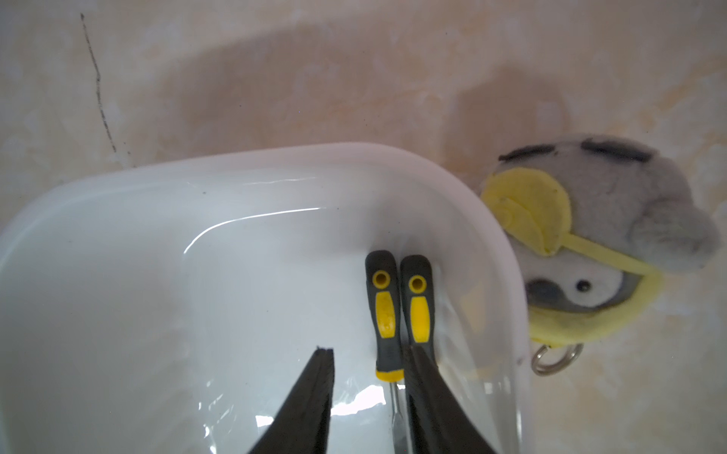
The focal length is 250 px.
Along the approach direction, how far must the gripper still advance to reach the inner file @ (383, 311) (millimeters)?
31mm

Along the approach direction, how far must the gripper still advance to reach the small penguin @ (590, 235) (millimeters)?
9mm

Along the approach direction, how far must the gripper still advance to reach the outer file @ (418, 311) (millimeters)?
31mm

